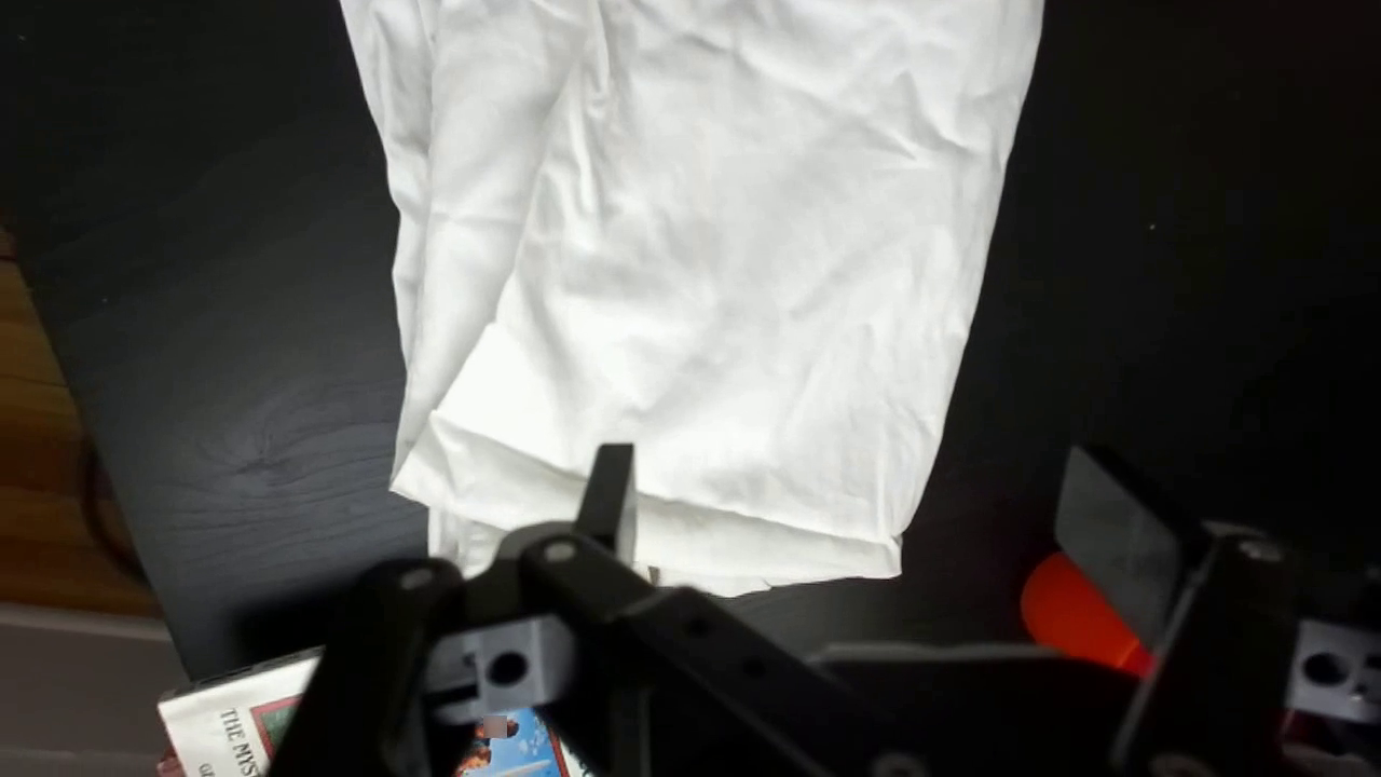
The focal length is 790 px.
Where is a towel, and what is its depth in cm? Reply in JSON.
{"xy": [697, 171], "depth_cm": 30.6}
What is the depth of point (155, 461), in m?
0.32
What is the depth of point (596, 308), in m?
0.31
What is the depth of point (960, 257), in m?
0.34
